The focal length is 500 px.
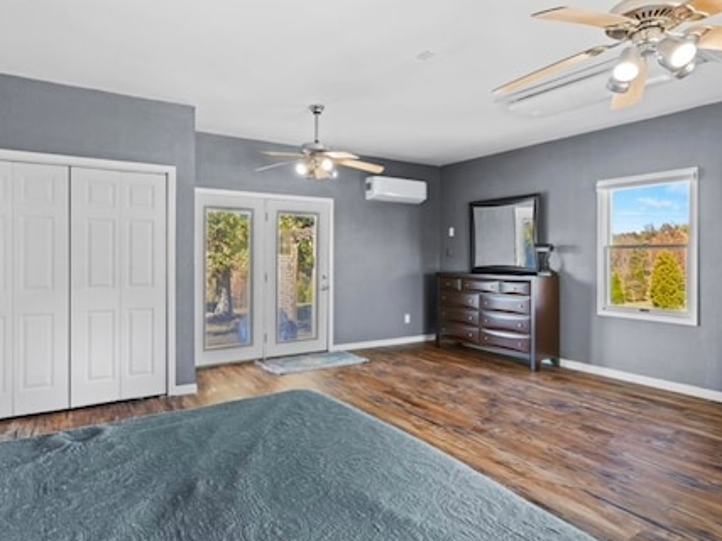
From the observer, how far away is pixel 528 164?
18.4ft

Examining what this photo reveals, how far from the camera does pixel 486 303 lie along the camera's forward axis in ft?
18.6

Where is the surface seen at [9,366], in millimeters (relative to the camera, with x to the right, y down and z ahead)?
(-2468, 664, 3480)

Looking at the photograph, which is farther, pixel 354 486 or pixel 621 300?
pixel 621 300

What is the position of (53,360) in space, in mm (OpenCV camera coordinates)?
(-2242, 652, 3617)

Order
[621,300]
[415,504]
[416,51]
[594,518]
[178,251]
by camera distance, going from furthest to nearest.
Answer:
1. [621,300]
2. [178,251]
3. [416,51]
4. [594,518]
5. [415,504]

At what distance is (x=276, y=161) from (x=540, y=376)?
3562 mm

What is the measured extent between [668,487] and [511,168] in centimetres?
395

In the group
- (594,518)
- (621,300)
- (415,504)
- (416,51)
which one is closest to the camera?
(415,504)

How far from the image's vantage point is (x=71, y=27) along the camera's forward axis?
2688 mm

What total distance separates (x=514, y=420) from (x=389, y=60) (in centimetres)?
262

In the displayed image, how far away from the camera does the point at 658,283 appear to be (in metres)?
4.52

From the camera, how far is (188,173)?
13.3ft

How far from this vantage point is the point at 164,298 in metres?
4.02

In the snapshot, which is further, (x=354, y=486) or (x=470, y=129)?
(x=470, y=129)

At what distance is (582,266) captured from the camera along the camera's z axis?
201 inches

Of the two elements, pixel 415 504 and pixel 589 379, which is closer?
pixel 415 504

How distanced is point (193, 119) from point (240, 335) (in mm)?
2406

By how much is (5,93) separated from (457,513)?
12.9 ft

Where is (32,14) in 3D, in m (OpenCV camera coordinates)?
(-1.73, -1.35, 2.53)

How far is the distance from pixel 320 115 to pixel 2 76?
239 centimetres

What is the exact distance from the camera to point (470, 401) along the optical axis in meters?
4.06

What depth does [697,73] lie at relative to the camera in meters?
3.40
